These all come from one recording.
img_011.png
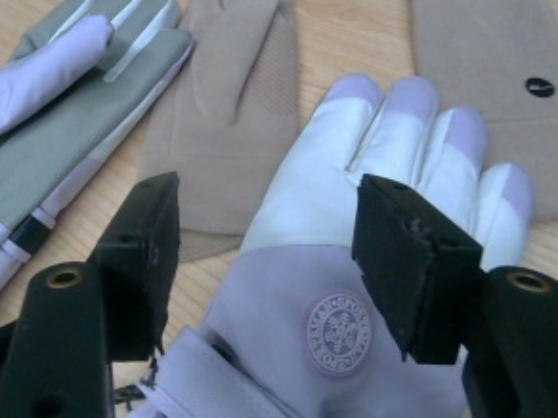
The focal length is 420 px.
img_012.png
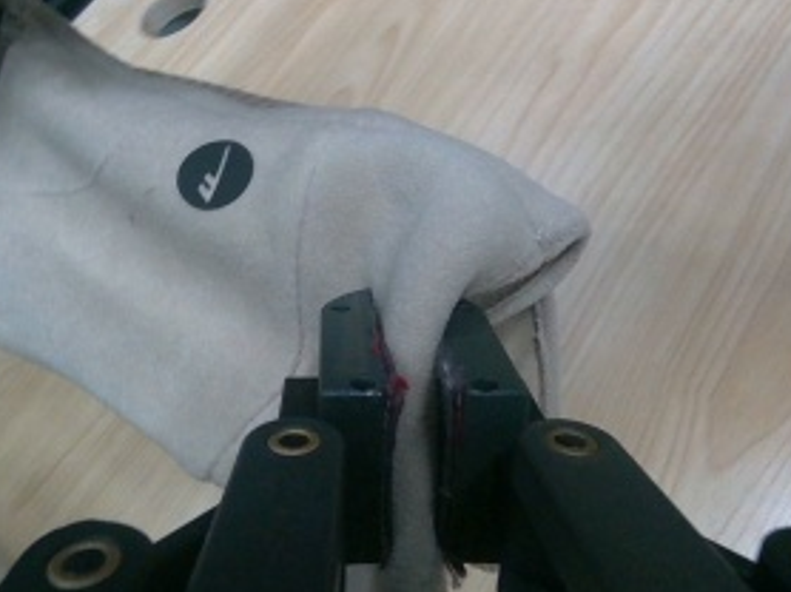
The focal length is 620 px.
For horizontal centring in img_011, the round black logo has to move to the left.
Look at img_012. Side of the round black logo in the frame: left.
